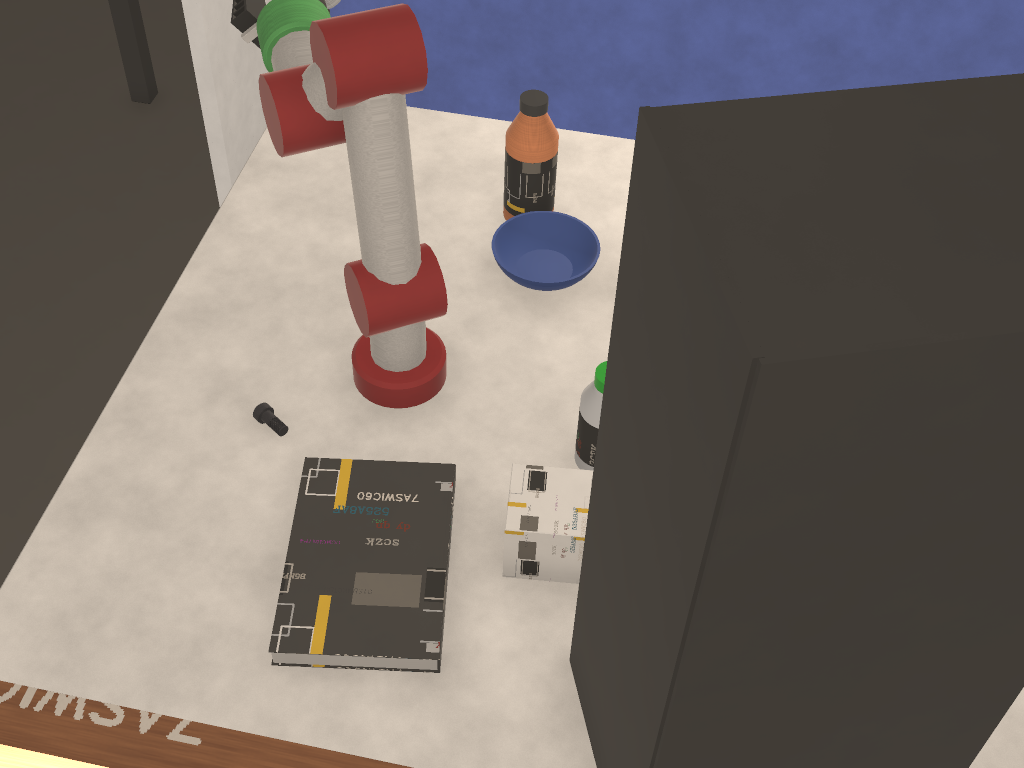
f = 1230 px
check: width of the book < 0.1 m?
no
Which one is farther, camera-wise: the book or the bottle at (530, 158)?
the bottle
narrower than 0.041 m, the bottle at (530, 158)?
no
